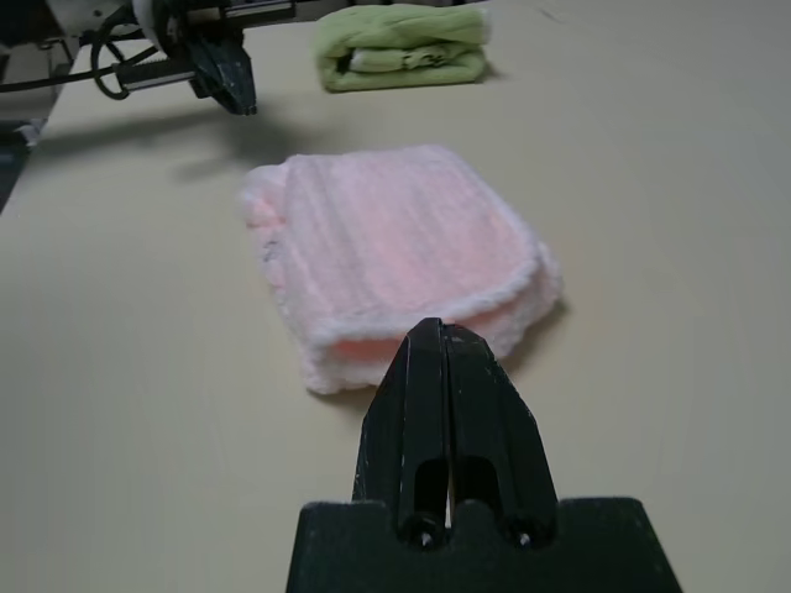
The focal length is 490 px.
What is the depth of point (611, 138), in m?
0.39
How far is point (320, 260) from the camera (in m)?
0.22
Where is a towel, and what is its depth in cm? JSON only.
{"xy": [399, 43], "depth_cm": 45.5}
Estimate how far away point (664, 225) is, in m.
0.30
